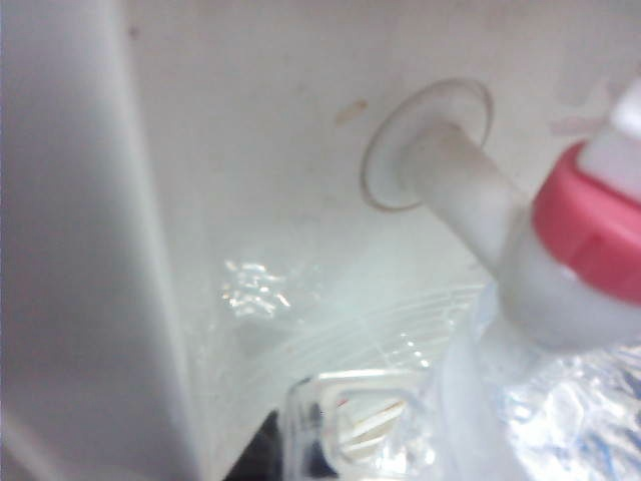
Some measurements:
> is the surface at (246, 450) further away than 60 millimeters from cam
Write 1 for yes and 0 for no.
1
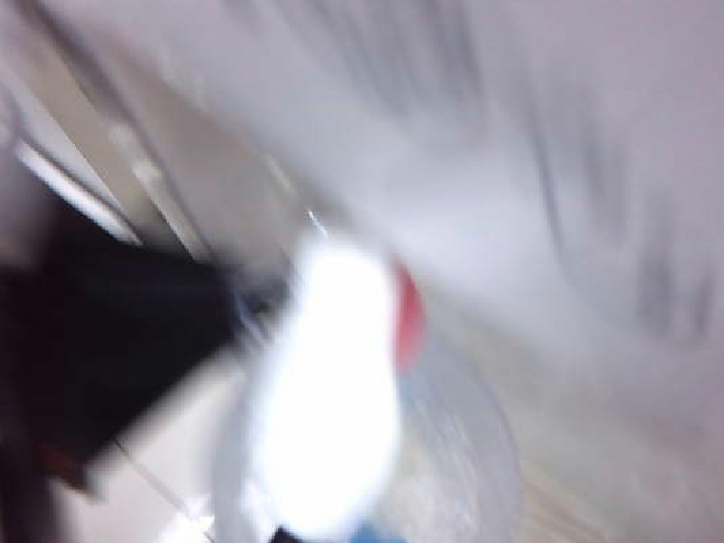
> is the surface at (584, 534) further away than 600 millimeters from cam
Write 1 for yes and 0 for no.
0
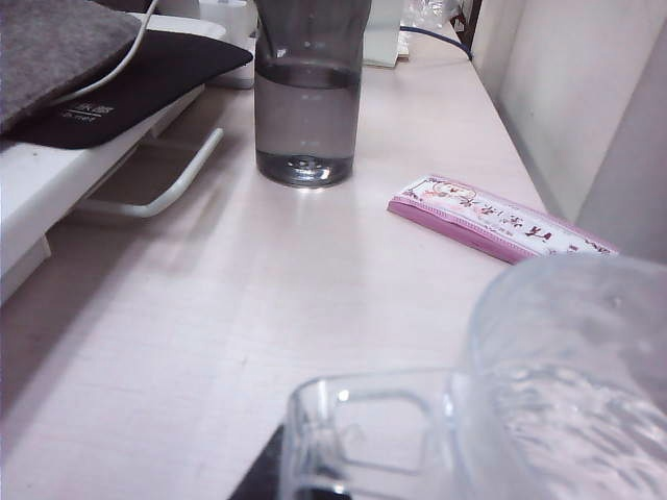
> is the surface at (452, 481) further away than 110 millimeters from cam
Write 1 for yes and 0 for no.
1
